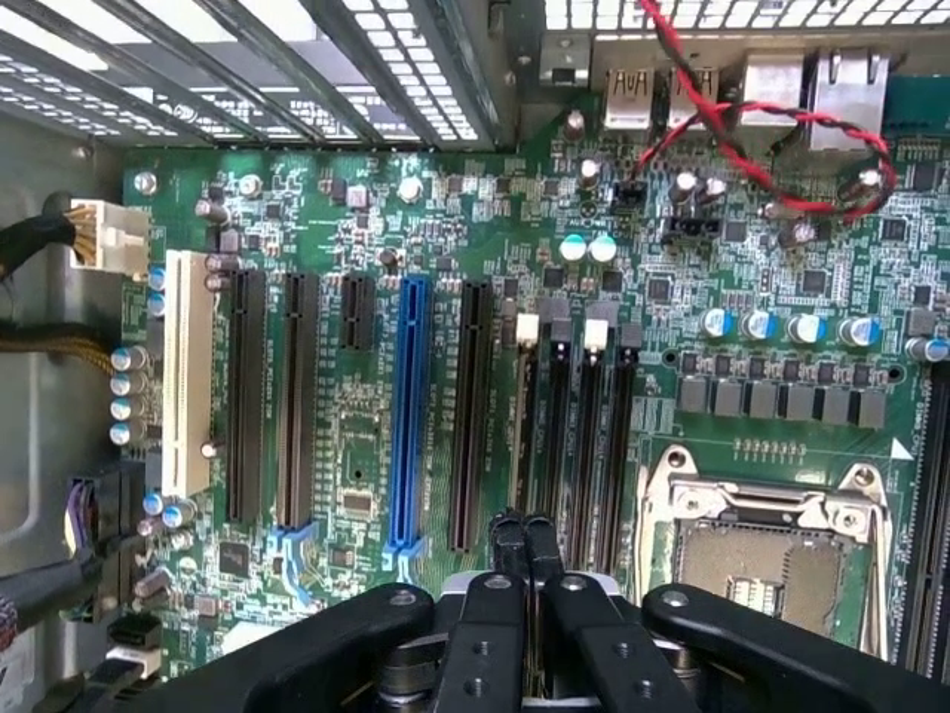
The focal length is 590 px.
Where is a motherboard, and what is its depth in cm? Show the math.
Location: (397, 348)
Edge pixels: (120, 397), (928, 378)
Apparent span = √((928 − 120)² + (397 − 378)²) = 808 px
Actual span ≈ 27.1 cm
Distance from the camera = focal length × actual span ÷ apparent span = 590 × 27.1 ÷ 808 = 19.8 cm
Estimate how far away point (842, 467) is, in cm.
18.0
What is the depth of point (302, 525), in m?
0.206
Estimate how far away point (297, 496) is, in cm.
20.3
